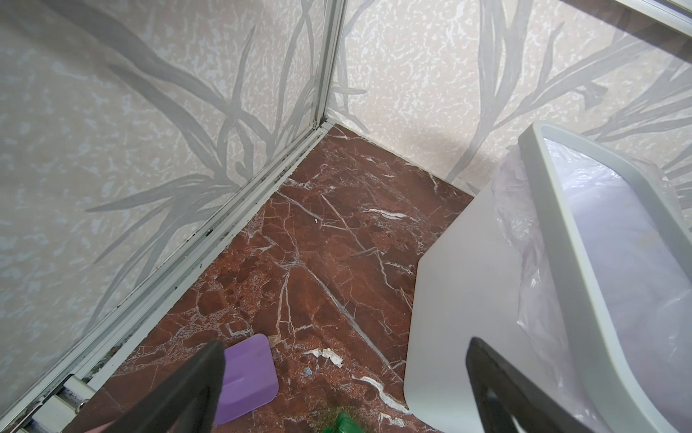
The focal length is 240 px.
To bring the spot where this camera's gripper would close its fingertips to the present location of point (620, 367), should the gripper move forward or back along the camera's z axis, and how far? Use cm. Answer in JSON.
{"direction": "forward", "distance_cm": 2.4}

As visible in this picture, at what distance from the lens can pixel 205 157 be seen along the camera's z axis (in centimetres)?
38.2

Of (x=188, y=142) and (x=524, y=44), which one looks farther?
(x=524, y=44)

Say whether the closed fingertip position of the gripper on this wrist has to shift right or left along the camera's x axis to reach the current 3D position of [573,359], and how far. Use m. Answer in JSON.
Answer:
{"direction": "right", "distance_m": 0.128}

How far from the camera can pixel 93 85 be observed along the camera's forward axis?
217 millimetres

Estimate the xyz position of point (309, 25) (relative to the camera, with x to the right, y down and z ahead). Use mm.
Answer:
(-68, -343, 468)

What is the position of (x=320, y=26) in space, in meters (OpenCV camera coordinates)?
(-0.050, -0.364, 0.499)

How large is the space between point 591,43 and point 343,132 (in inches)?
18.62

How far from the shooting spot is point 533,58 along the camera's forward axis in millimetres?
434

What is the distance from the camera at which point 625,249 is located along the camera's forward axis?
24.5cm

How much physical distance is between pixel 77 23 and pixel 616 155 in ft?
1.720

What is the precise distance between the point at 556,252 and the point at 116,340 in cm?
47.4

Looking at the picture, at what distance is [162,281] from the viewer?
14.74 inches

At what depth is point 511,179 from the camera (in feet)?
0.829

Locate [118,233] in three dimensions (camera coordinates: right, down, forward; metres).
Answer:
(-0.285, 0.021, 0.305)

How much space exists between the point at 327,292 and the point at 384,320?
0.100 metres

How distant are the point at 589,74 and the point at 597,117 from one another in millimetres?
82

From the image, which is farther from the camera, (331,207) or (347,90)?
(347,90)

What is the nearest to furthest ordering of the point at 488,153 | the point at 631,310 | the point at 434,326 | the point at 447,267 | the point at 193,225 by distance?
the point at 631,310
the point at 434,326
the point at 447,267
the point at 193,225
the point at 488,153

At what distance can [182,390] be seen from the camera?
72 millimetres

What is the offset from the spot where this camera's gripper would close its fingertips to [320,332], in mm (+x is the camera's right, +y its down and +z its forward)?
(-34, 109, 261)

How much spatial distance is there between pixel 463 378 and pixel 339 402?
0.168 metres

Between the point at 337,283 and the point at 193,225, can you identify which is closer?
the point at 337,283

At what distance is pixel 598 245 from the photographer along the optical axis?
270mm

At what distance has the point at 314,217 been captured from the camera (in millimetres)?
463

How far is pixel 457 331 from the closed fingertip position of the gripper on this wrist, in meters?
0.221

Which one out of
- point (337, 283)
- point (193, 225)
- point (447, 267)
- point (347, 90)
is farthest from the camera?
point (347, 90)
